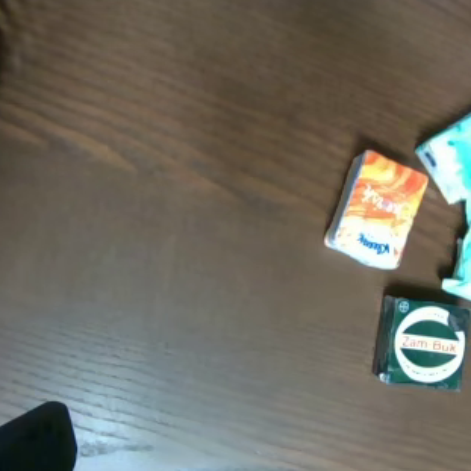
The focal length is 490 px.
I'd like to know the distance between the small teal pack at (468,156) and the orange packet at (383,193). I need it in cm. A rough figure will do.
around 7cm
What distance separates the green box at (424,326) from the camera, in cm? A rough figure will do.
around 36cm
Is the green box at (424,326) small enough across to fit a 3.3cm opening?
no
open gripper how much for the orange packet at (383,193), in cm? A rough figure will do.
around 5cm
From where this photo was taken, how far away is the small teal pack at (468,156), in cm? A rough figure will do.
around 37cm
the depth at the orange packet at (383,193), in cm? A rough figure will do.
around 35cm
